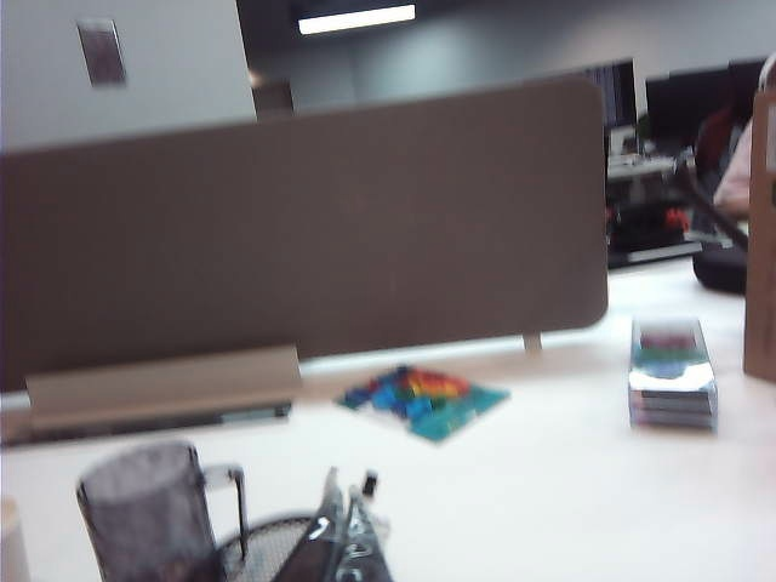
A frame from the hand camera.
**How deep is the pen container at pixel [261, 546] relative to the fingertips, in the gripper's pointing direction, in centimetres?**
18.4 cm

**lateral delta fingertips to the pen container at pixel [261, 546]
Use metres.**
left 0.093 m

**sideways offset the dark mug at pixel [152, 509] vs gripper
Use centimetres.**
left 14.7 cm

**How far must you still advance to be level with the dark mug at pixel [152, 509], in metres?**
0.160 m

